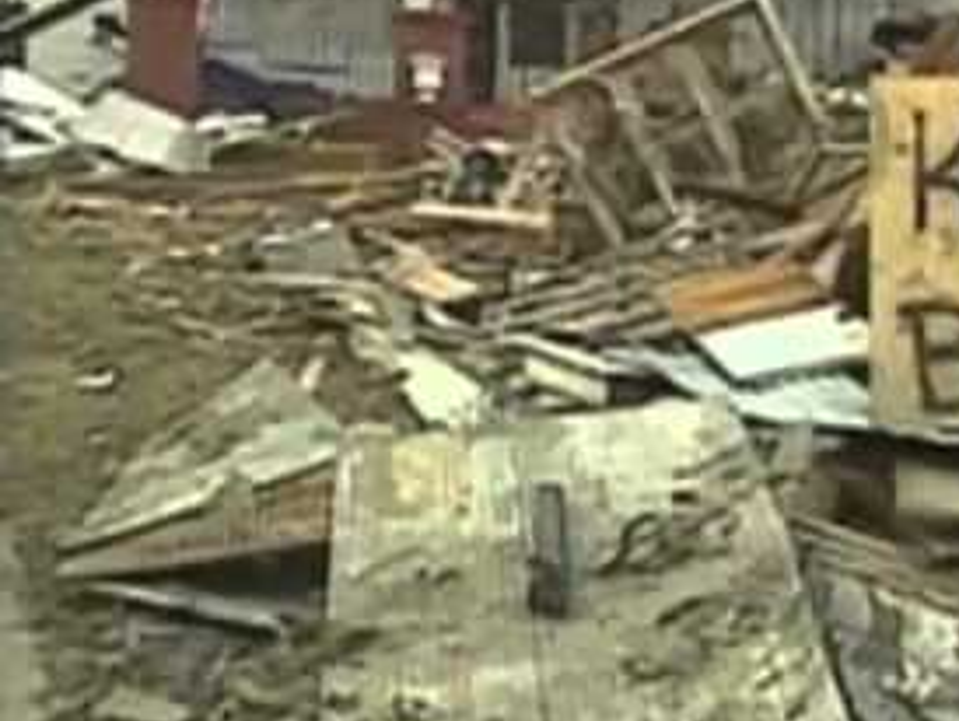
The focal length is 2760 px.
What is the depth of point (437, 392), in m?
7.117
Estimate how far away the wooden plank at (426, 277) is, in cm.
924.2
